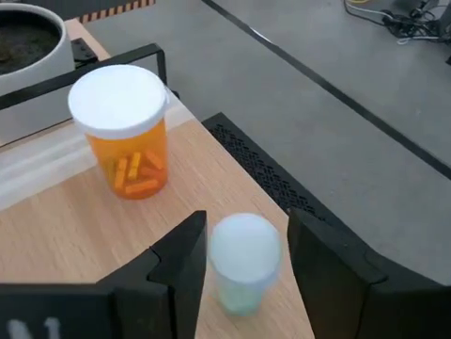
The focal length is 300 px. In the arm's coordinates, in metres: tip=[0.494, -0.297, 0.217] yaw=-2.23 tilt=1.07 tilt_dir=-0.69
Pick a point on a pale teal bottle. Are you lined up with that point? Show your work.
Pale teal bottle: at (243, 254)
Going straight down, the gripper lands at: (235, 285)
Offset right in the picture ≈ -0.004 m
Offset up in the picture ≈ -0.017 m, ignoring height (the point only appears above the landing spot because of the viewpoint)
Picture right, in the arm's axes = (cos(yaw), sin(yaw)) = (cos(-2.23), sin(-2.23)) = (-0.612, -0.790)
Picture up, in the arm's axes = (-sin(yaw), cos(yaw)) = (0.790, -0.612)
Move = offset right × picture right + offset up × picture up = -0.004 × (-0.612, -0.790) + (-0.017) × (0.790, -0.612) = (-0.011, 0.014) m
New position = tip + move = (0.494, -0.297) + (-0.011, 0.014) = (0.483, -0.283) m
Length of the move = √((-0.011)² + 0.014²) = 0.018 m
Lined up (within 0.02 m)? 0.018 < 0.02, so yes
